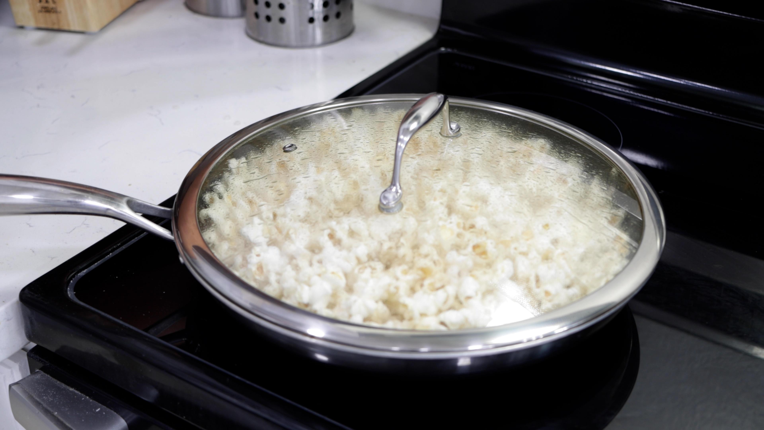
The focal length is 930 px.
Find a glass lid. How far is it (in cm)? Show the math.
Pixel: (444, 229)
Edge pixels: (197, 205), (640, 226)
Apparent size = sqrt((640 - 197)^2 + (226 - 205)^2) = 443 px
Real size ≈ 26.9 cm
Depth = focal length * real size / apparent size = 930 * 26.9 / 443 = 56.5 cm
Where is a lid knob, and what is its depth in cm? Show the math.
Pixel: (406, 134)
Edge pixels: (382, 210), (439, 92)
Apparent size = sqrt((439 - 382)^2 + (210 - 92)^2) = 131 px
Real size ≈ 8.2 cm
Depth = focal length * real size / apparent size = 930 * 8.2 / 131 = 58.2 cm
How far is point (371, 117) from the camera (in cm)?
66.1
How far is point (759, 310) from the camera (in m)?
0.60
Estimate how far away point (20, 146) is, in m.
0.77
